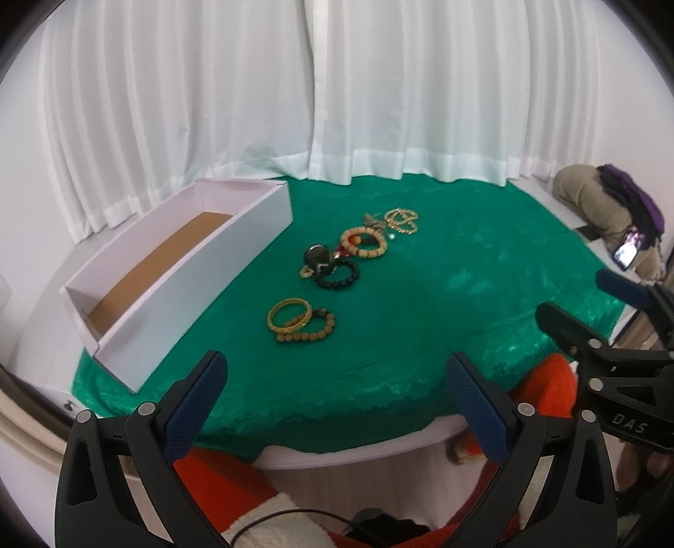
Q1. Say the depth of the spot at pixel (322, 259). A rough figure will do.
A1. about 44 centimeters

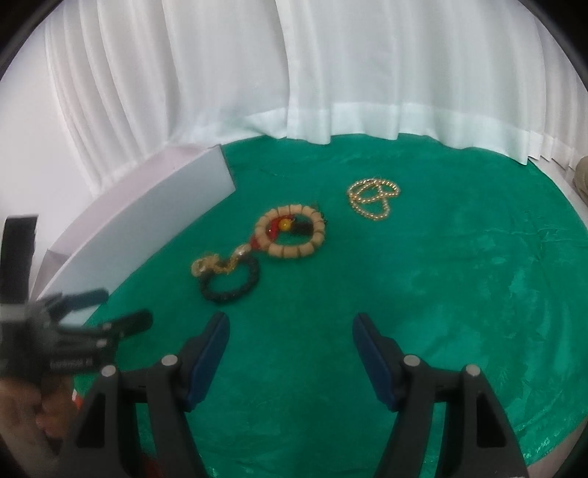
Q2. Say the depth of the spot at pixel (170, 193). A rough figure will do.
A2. about 32 centimeters

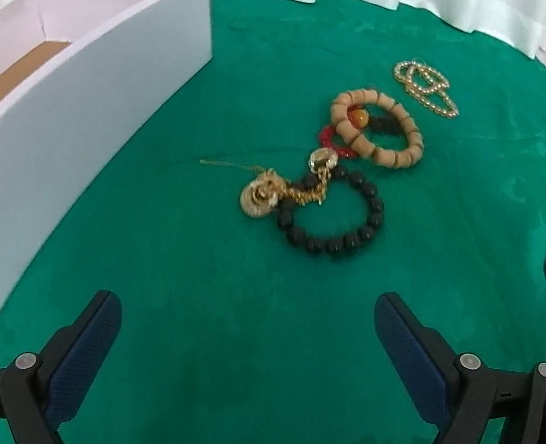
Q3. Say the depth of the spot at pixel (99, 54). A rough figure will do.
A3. about 16 centimeters

